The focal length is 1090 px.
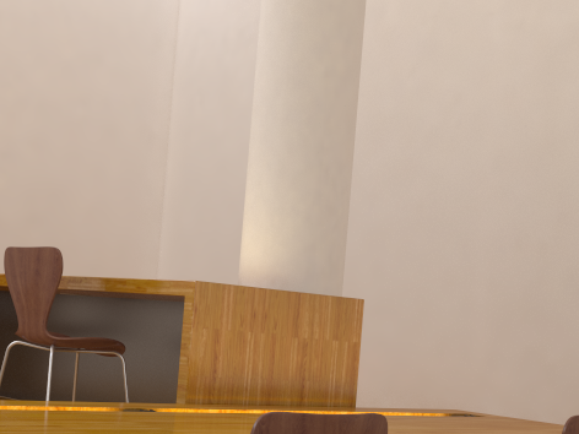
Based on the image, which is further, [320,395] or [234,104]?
[234,104]

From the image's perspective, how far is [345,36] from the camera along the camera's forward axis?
14.5 feet

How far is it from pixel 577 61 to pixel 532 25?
35 cm

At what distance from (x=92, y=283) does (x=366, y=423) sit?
67.4 inches

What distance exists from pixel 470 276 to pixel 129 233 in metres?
2.76

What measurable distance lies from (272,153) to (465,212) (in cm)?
179

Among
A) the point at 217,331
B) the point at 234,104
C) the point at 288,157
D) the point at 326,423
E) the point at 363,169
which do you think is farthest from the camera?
the point at 234,104

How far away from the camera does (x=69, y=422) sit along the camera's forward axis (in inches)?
95.5

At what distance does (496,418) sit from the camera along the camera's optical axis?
383cm

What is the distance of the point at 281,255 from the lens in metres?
4.28

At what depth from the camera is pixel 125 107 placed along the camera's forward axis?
298 inches

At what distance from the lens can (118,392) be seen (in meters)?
4.80

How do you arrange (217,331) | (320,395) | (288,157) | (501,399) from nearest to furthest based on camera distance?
(217,331) → (320,395) → (288,157) → (501,399)

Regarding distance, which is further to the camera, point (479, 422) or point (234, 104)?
point (234, 104)

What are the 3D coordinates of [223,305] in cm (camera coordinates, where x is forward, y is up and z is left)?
(340, -28, 21)

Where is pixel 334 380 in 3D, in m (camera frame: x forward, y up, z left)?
(3.74, -0.56, -0.15)

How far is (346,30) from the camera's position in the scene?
14.5 ft

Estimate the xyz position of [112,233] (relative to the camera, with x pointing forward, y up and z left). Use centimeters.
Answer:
(747, -11, 122)

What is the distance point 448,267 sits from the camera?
5.85 metres

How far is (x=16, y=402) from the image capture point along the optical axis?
2.80 meters

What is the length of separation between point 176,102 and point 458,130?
8.40 feet

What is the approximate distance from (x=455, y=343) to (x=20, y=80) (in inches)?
129
